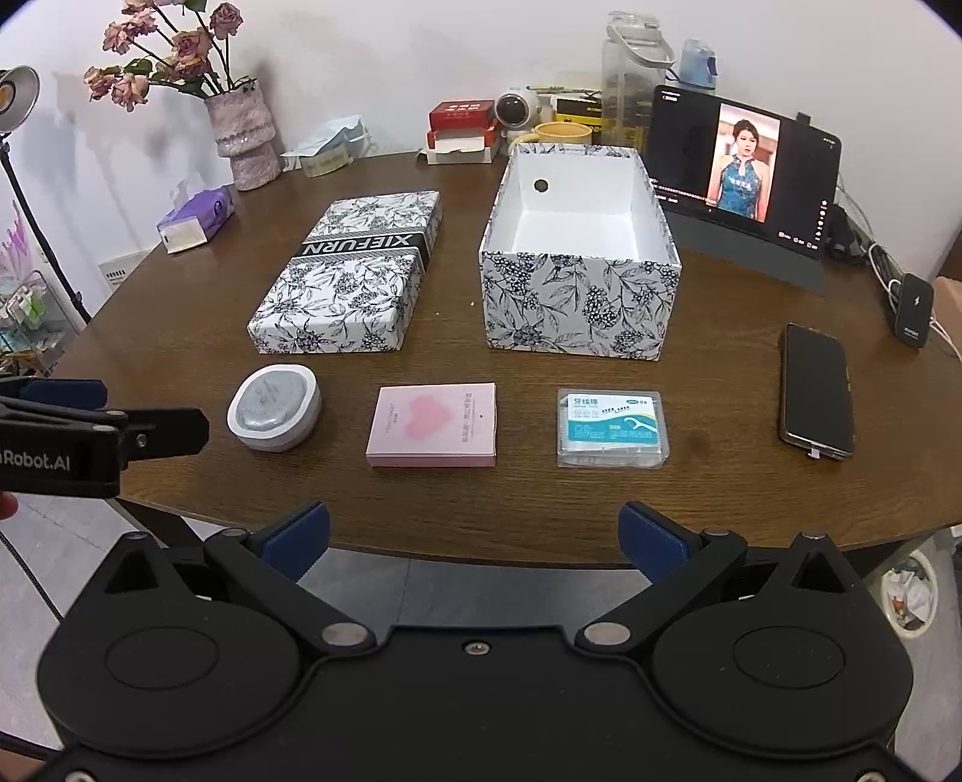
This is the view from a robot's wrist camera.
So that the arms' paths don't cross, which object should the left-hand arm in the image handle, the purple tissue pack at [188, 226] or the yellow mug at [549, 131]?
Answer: the purple tissue pack
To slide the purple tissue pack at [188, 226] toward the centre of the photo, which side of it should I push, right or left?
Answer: left
